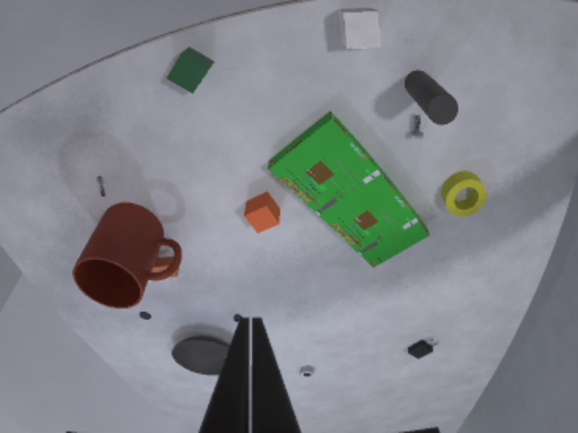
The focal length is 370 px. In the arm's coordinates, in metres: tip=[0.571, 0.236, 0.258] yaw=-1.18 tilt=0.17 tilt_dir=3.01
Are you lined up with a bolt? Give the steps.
Bolt: pixel (416, 131)
Going straight down, the gripper lands at: (273, 109)
Gap right in the image ≈ 0.148 m
Gap up in the image ≈ -0.009 m
Image right, in the arm's axes = (cos(yaw), sin(yaw)) = (cos(-1.18), sin(-1.18)) = (0.381, -0.925)
Image up, in the arm's axes = (-sin(yaw), cos(yaw)) = (0.925, 0.381)
Move = gap right × image right + gap up × image up = 0.148 × (0.381, -0.925) + (-0.009) × (0.925, 0.381) = (0.048, -0.140) m
New position = tip + move = (0.571, 0.236) + (0.048, -0.140) = (0.619, 0.096) m
Length of the move = √(0.048² + (-0.140)²) = 0.148 m
Lined up (within 0.02 m)? 0.148 ≥ 0.02, so no
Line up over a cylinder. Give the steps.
Cylinder: pixel (432, 98)
Going straight down, the gripper lands at: (273, 109)
Gap right in the image ≈ 0.131 m
Gap up in the image ≈ 0.049 m
Image right, in the arm's axes = (cos(yaw), sin(yaw)) = (cos(-1.18), sin(-1.18)) = (0.381, -0.925)
Image up, in the arm's axes = (-sin(yaw), cos(yaw)) = (0.925, 0.381)
Move = gap right × image right + gap up × image up = 0.131 × (0.381, -0.925) + 0.049 × (0.925, 0.381) = (0.095, -0.103) m
New position = tip + move = (0.571, 0.236) + (0.095, -0.103) = (0.666, 0.133) m
Length of the move = √(0.095² + (-0.103)²) = 0.140 m
Lined up to begin with (within 0.02 m)? 0.140 ≥ 0.02, so no
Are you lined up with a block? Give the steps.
Block: pixel (262, 213)
Going straight down, the gripper lands at: (273, 109)
Gap right in the image ≈ -0.010 m
Gap up in the image ≈ -0.111 m
Image right, in the arm's axes = (cos(yaw), sin(yaw)) = (cos(-1.18), sin(-1.18)) = (0.381, -0.925)
Image up, in the arm's axes = (-sin(yaw), cos(yaw)) = (0.925, 0.381)
Move = gap right × image right + gap up × image up = -0.010 × (0.381, -0.925) + (-0.111) × (0.925, 0.381) = (-0.106, -0.033) m
New position = tip + move = (0.571, 0.236) + (-0.106, -0.033) = (0.465, 0.203) m
Length of the move = √((-0.106)² + (-0.033)²) = 0.111 m
Lined up (within 0.02 m)? 0.111 ≥ 0.02, so no
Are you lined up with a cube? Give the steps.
Cube: pixel (189, 70)
Going straight down, the gripper lands at: (273, 109)
Gap right in the image ≈ -0.072 m
Gap up in the image ≈ 0.053 m
Image right, in the arm's axes = (cos(yaw), sin(yaw)) = (cos(-1.18), sin(-1.18)) = (0.381, -0.925)
Image up, in the arm's axes = (-sin(yaw), cos(yaw)) = (0.925, 0.381)
Move = gap right × image right + gap up × image up = -0.072 × (0.381, -0.925) + 0.053 × (0.925, 0.381) = (0.022, 0.087) m
New position = tip + move = (0.571, 0.236) + (0.022, 0.087) = (0.593, 0.323) m
Length of the move = √(0.022² + 0.087²) = 0.090 m
Lined up (within 0.02 m)? 0.090 ≥ 0.02, so no
